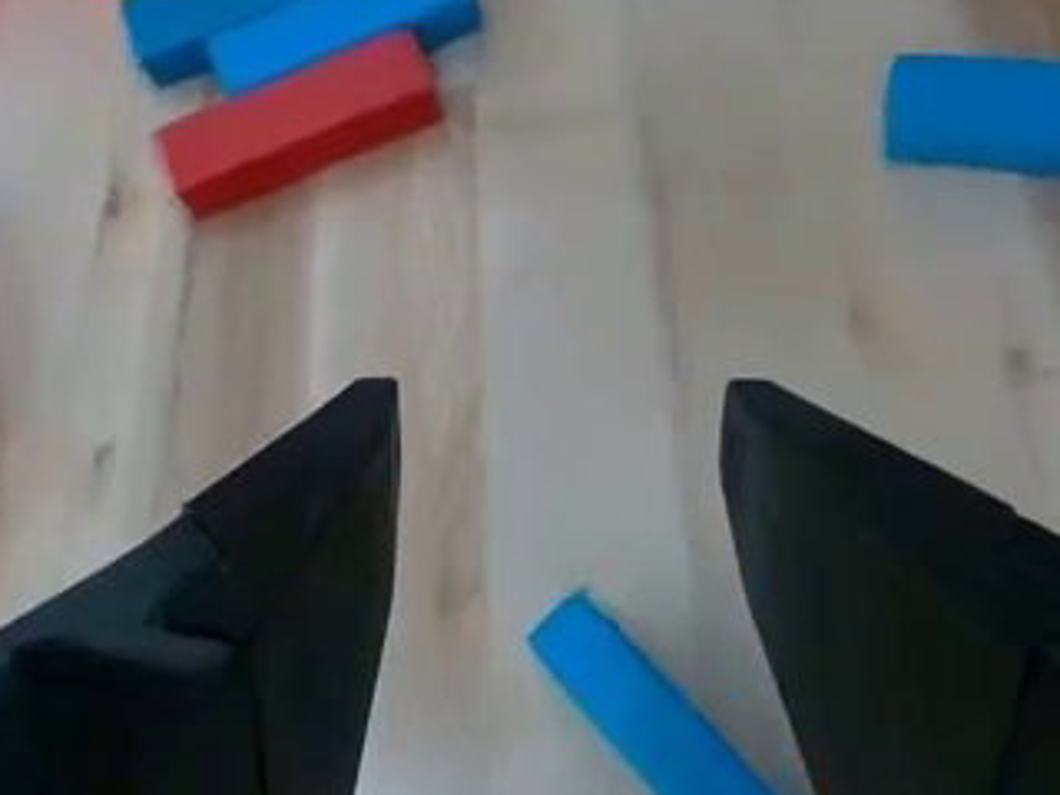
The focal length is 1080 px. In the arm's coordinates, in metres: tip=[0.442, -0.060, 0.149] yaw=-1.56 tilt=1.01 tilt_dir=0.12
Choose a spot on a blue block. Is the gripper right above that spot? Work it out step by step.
Blue block: pixel (644, 717)
Going straight down, the gripper lands at: (627, 703)
Error right in the picture ≈ 0.003 m
Error up in the picture ≈ -0.003 m
Picture right, in the arm's axes = (cos(yaw), sin(yaw)) = (cos(-1.56), sin(-1.56)) = (0.011, -1.000)
Picture up, in the arm's axes = (-sin(yaw), cos(yaw)) = (1.000, 0.011)
Move = error right * picture right + error up * picture up = 0.003 * (0.011, -1.000) + (-0.003) * (1.000, 0.011) = (-0.003, -0.003) m
Target = tip + move = (0.442, -0.060) + (-0.003, -0.003) = (0.439, -0.063) m
Length of the move = sqrt((-0.003)^2 + (-0.003)^2) = 0.004 m
Lined up (within 0.02 m)? 0.004 < 0.02, so yes
